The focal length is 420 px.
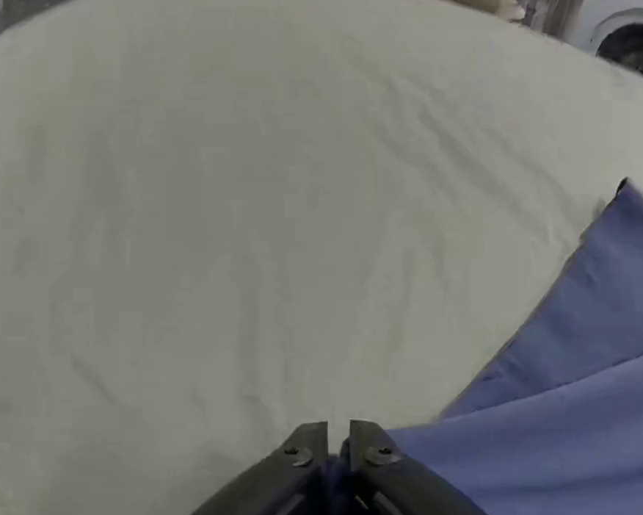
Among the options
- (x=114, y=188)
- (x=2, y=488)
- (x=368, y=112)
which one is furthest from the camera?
(x=368, y=112)

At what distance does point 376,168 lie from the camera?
1.072 ft

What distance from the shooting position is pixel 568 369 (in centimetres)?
22.9

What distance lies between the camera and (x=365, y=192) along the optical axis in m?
0.307

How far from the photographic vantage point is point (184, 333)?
0.710 feet

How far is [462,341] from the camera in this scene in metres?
0.238

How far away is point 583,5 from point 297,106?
4.364 ft

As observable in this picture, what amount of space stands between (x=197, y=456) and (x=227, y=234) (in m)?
0.138

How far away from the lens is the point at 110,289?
8.91 inches

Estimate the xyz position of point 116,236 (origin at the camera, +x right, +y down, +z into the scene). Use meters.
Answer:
(-0.133, -0.012, 0.250)

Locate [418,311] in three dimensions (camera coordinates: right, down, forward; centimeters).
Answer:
(5.8, 3.3, 24.7)

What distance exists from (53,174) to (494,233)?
34.3cm

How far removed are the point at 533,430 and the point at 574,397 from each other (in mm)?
30

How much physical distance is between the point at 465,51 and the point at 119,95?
0.488 meters

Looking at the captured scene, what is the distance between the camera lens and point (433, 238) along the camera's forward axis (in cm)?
28.7

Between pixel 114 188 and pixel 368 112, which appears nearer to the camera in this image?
pixel 114 188

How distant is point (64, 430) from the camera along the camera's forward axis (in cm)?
17.2

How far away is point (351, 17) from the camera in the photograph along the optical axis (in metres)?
0.582

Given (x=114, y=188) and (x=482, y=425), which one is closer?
(x=482, y=425)

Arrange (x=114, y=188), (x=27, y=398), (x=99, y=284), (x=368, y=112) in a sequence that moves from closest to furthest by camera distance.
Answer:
(x=27, y=398), (x=99, y=284), (x=114, y=188), (x=368, y=112)

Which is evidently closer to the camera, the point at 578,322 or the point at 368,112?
the point at 578,322

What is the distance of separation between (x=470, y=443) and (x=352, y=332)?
0.093 m

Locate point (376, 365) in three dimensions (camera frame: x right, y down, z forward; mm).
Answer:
(29, 59, 221)
